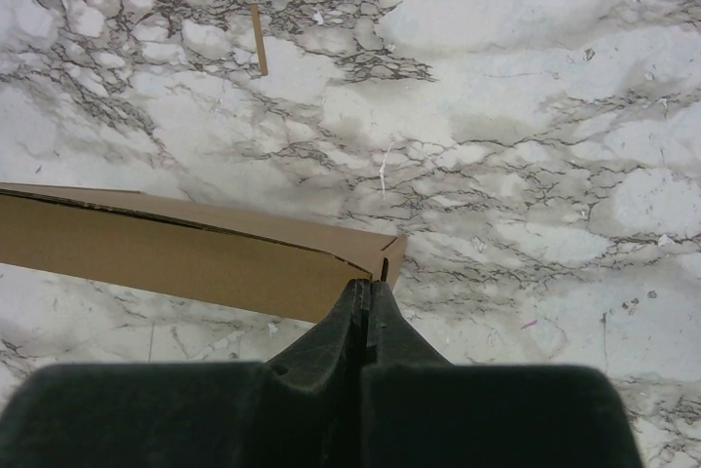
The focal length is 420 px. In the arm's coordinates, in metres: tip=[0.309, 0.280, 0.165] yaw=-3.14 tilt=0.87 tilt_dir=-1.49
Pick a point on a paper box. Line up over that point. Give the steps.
Paper box: at (259, 262)
Spot straight below the gripper: (400, 261)
Offset right in the image ≈ -0.047 m
Offset up in the image ≈ 0.009 m
Image right, in the arm's axes = (cos(yaw), sin(yaw)) = (cos(-3.14), sin(-3.14)) = (-1.000, -0.002)
Image up, in the arm's axes = (-sin(yaw), cos(yaw)) = (0.002, -1.000)
Move = offset right × image right + offset up × image up = -0.047 × (-1.000, -0.002) + 0.009 × (0.002, -1.000) = (0.047, -0.009) m
Goal = tip + move = (0.309, 0.280) + (0.047, -0.009) = (0.356, 0.271) m
Length of the move = √(0.047² + (-0.009)²) = 0.048 m
Lined up to begin with (within 0.02 m)? 0.048 ≥ 0.02, so no
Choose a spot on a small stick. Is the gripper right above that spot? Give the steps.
Small stick: at (262, 58)
Spot straight below the gripper: (400, 261)
Offset right in the image ≈ -0.097 m
Offset up in the image ≈ 0.144 m
Image right, in the arm's axes = (cos(yaw), sin(yaw)) = (cos(-3.14), sin(-3.14)) = (-1.000, -0.002)
Image up, in the arm's axes = (-sin(yaw), cos(yaw)) = (0.002, -1.000)
Move = offset right × image right + offset up × image up = -0.097 × (-1.000, -0.002) + 0.144 × (0.002, -1.000) = (0.097, -0.144) m
Goal = tip + move = (0.309, 0.280) + (0.097, -0.144) = (0.406, 0.136) m
Length of the move = √(0.097² + (-0.144)²) = 0.174 m
Lined up (within 0.02 m)? 0.174 ≥ 0.02, so no
